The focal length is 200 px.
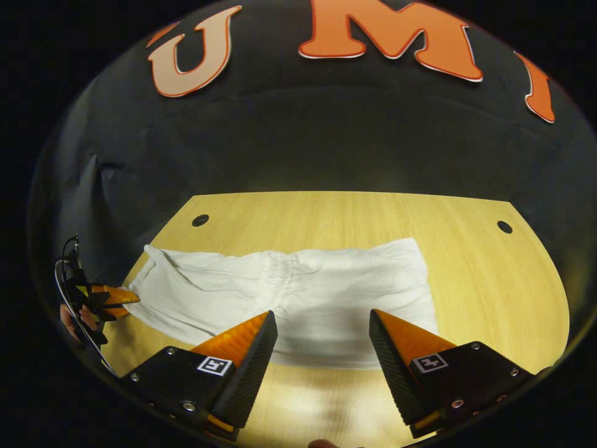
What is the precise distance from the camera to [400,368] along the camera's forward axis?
61 millimetres

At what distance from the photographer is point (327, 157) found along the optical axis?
27.4 centimetres

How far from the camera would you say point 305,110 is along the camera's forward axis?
0.22 m

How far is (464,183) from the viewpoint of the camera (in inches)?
10.08

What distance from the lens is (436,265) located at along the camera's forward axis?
7.53 inches

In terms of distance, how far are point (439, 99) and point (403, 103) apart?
57mm

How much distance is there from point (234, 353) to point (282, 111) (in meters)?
0.28

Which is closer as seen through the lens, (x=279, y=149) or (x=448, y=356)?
(x=448, y=356)

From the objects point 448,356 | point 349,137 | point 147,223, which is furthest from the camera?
point 147,223

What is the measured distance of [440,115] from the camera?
7.04 inches

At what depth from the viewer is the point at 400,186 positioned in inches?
11.57

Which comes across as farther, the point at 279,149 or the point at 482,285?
the point at 279,149

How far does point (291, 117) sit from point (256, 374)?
0.29 meters

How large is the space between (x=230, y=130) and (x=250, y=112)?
0.04 m

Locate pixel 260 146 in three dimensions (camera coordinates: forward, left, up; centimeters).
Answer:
(26.9, 5.8, 12.9)

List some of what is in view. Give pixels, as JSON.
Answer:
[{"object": "wooden table", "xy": [479, 280]}]

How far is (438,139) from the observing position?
211 mm

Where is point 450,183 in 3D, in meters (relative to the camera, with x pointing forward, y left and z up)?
(0.265, -0.261, 0.084)
